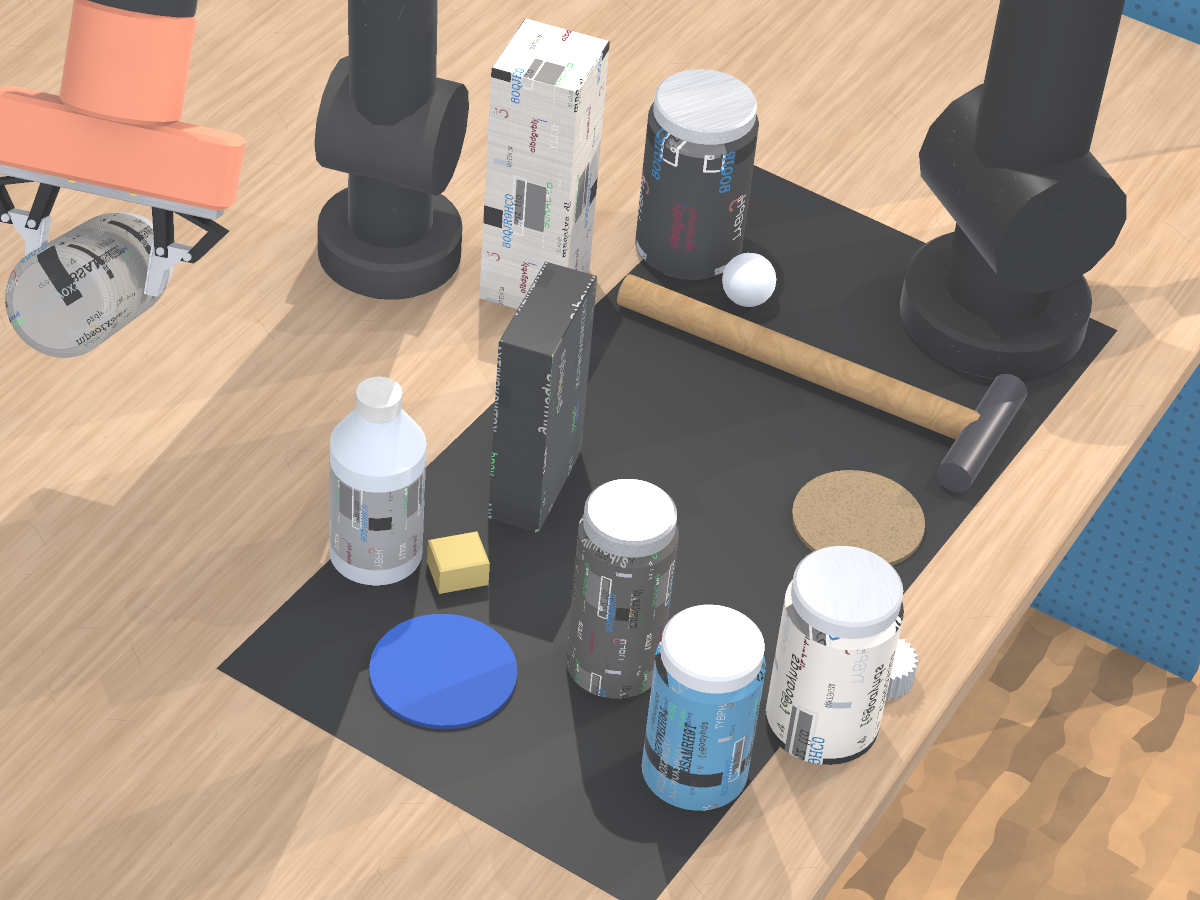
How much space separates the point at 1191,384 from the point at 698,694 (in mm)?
1093

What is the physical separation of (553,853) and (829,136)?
0.778m

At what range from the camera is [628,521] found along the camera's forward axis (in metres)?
1.748

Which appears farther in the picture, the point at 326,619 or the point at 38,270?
the point at 326,619

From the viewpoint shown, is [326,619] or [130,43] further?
[326,619]

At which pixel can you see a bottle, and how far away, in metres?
(377, 487), 1.834 metres

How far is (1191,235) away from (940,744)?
742mm

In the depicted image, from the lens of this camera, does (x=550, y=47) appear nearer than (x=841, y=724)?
No

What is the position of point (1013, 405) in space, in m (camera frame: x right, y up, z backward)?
(0.303, 0.033, -2.043)

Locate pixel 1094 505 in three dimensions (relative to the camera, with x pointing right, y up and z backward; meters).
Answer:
(0.359, -0.040, -2.026)

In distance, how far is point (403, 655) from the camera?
1851mm

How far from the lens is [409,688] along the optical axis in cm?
183.1

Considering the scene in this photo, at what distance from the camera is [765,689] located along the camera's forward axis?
1.857 metres

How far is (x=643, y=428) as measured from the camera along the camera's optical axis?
2029 mm

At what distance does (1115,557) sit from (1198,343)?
722mm

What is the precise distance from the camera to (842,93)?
2337 millimetres

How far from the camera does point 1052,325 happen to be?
82.24 inches

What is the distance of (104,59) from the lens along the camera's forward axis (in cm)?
147.7
